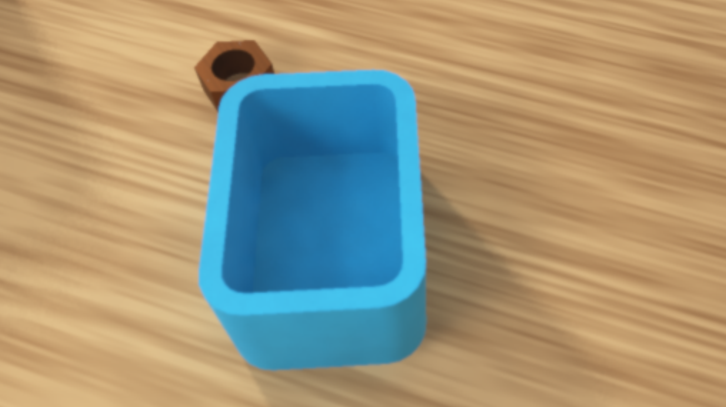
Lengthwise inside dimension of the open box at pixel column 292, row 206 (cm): 7.1
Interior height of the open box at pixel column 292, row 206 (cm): 3.7
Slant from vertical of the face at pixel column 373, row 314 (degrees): 1
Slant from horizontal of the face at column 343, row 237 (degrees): 0
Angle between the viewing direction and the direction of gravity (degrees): 33
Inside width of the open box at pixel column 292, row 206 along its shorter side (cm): 4.9
